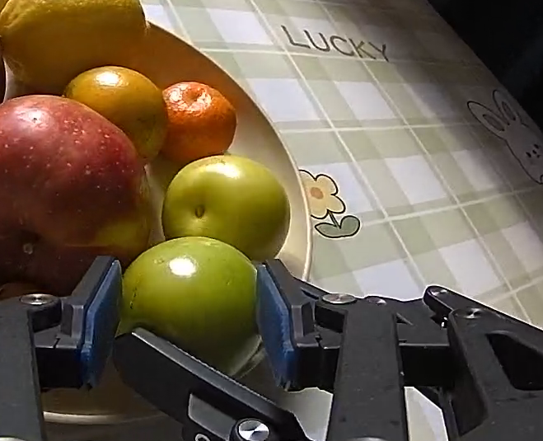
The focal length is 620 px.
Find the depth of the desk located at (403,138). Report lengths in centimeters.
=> Around 37.3 centimetres.
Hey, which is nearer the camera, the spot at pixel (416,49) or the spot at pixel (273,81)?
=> The spot at pixel (273,81).
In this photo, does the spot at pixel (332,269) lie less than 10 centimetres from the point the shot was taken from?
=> nope
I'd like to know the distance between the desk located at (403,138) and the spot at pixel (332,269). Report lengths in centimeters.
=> 12.8 centimetres or so.
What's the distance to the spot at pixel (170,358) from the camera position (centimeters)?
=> I'd say 14.6 centimetres.
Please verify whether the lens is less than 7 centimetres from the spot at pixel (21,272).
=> nope
